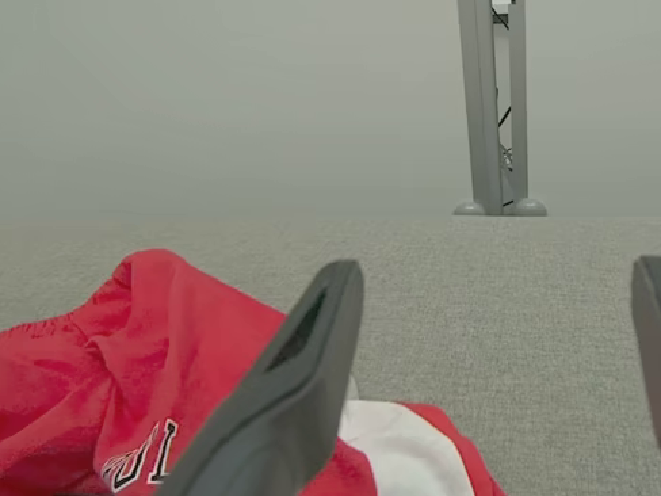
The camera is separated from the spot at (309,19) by 0.745 meters.
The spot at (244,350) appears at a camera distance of 0.288 meters.
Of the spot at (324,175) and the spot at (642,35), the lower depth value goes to the spot at (642,35).
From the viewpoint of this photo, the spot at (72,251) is 0.546 meters away.
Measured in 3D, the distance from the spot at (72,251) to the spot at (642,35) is 0.565 meters.
